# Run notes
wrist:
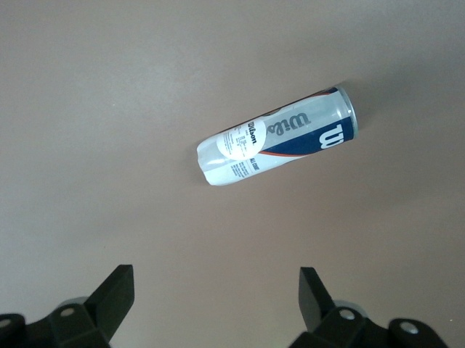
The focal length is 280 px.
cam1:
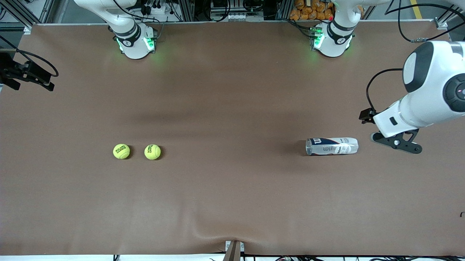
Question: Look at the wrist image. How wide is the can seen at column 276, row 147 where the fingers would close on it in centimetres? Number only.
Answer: 7.2

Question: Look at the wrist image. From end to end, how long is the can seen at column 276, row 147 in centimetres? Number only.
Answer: 21.1

